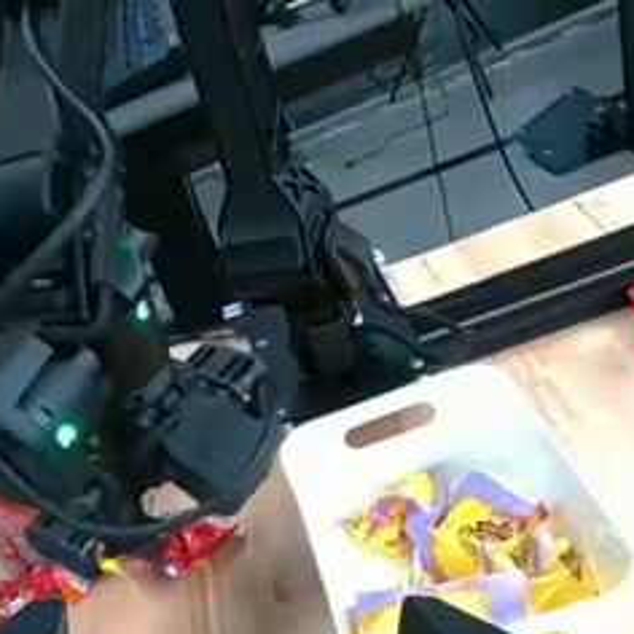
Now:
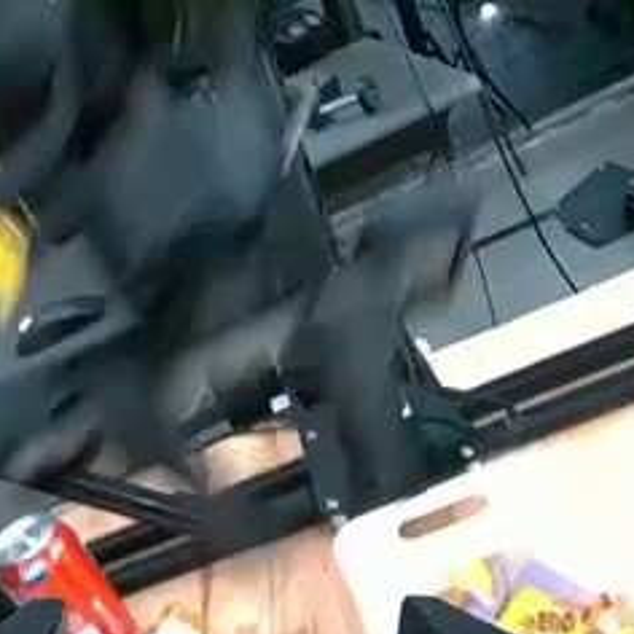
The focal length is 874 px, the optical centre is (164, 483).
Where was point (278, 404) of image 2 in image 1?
[229, 312]
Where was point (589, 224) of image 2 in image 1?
[552, 151]
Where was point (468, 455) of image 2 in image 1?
[418, 367]
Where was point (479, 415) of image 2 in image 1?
[427, 331]
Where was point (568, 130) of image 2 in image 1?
[537, 52]
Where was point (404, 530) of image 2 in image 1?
[350, 438]
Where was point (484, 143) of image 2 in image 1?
[455, 62]
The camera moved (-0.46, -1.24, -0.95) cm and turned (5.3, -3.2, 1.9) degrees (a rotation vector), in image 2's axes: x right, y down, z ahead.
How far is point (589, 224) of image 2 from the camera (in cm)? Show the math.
In image 1: (552, 151)
Lens distortion: small
Corrected for the turn = (552, 151) rotated by (-5.3, 3.2, -1.9) degrees = (589, 220)
Parallax in y = 220 - 224 = -4 px, too small to triangulate
Depth: about 258.3 cm
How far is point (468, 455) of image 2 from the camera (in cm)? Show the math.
In image 1: (418, 367)
Lens distortion: small
Corrected for the turn = (418, 367) rotated by (-5.3, 3.2, -1.9) degrees = (467, 438)
Parallax in y = 438 - 455 = -17 px
Pixels from centre = 438 - 483 = -45 px
Depth = (focal length * move down - pixels from centre * move ahead) / parallax = (874 * (-1.24) - (-45) * (-0.95)) / (-17) = (-1083.76 - 42.75) / (-17) = -1126.51 / (-17) = 66.3 cm
